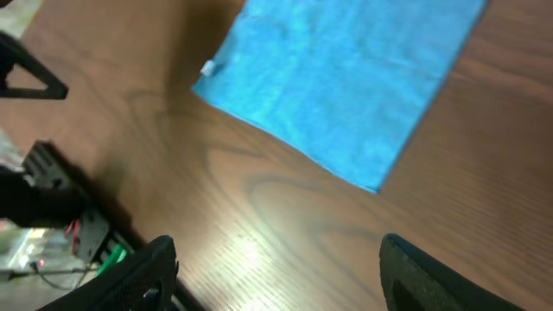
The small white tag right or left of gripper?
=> left
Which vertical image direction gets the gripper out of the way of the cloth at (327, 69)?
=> down
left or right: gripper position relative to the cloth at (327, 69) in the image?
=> left
